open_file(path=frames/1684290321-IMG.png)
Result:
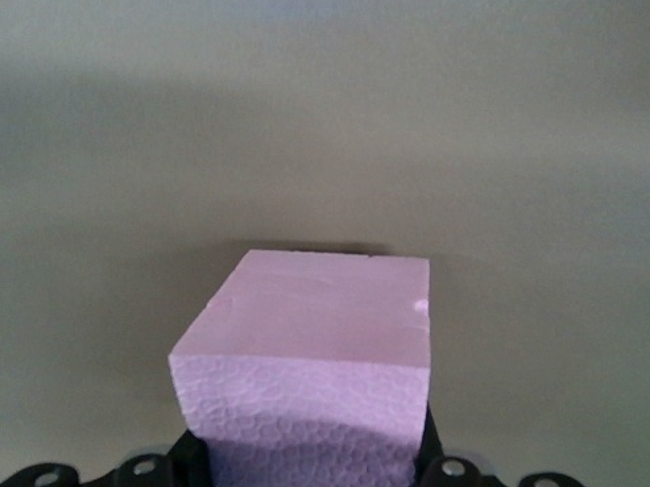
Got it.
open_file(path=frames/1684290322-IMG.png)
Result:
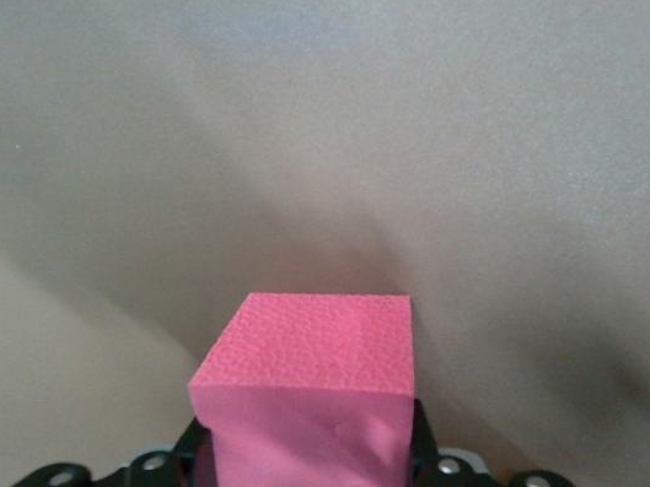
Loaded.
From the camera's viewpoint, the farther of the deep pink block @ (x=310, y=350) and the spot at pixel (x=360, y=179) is the spot at pixel (x=360, y=179).
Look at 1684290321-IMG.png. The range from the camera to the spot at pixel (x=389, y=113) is 169mm.
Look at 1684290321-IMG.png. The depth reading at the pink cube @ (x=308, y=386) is 115mm.
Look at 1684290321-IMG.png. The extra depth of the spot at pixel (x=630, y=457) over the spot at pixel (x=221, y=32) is 65mm.
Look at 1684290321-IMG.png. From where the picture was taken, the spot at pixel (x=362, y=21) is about 159mm away.
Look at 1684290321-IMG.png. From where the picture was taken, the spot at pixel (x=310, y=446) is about 122mm away.
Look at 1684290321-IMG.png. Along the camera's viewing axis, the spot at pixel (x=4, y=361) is 211mm out.
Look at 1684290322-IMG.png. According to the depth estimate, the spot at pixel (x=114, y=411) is 208mm from the camera.
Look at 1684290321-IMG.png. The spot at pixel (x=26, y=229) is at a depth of 188mm.
